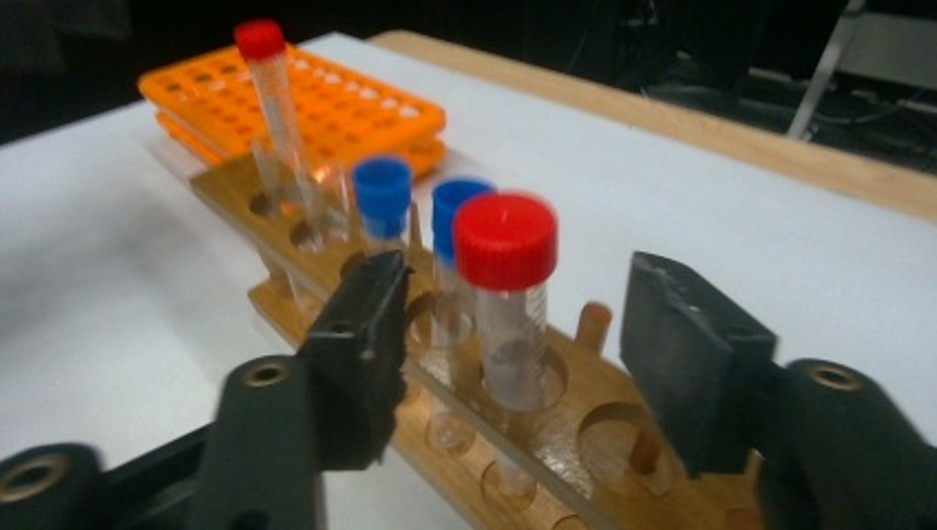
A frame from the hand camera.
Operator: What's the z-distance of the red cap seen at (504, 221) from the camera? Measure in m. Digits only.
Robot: 0.093
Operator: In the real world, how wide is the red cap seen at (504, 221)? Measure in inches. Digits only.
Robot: 0.7
